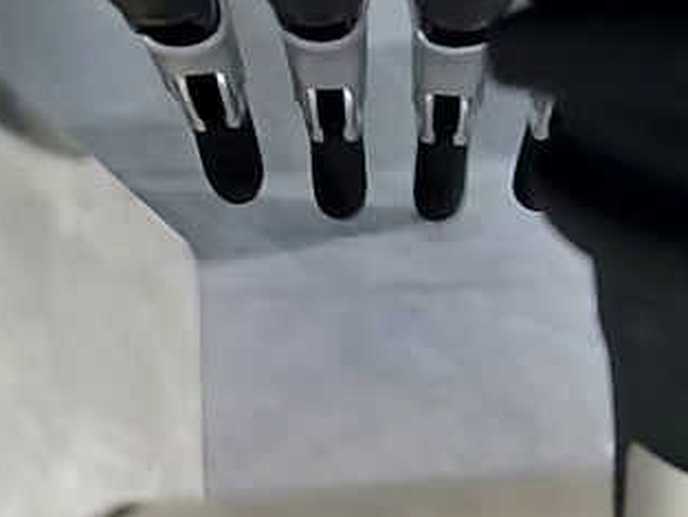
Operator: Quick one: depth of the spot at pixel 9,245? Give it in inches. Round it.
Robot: Approximately 4 in
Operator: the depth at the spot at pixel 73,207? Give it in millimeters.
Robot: Approximately 134 mm
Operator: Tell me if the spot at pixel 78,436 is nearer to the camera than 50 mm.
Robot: No
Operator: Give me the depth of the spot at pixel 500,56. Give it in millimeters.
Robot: Approximately 64 mm
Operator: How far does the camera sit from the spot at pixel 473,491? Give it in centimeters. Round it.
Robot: Approximately 12 cm
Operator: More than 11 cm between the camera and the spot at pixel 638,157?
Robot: No
